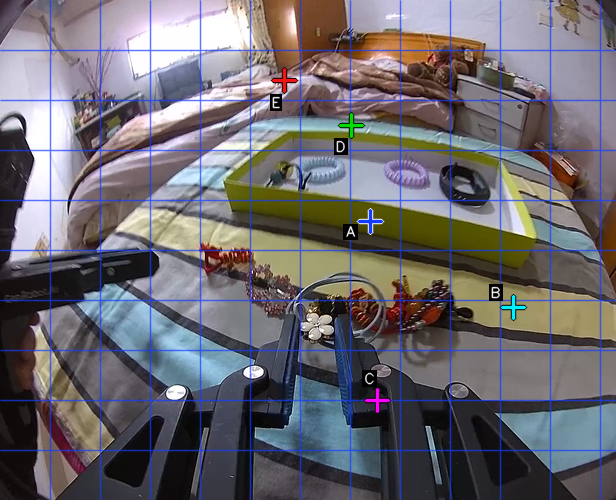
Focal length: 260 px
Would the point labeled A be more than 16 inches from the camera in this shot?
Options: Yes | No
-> No
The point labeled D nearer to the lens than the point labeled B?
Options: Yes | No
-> No
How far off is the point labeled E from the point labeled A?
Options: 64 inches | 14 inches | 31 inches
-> 64 inches
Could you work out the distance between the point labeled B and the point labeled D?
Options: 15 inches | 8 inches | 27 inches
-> 15 inches
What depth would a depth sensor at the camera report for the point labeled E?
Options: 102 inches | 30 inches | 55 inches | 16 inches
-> 55 inches
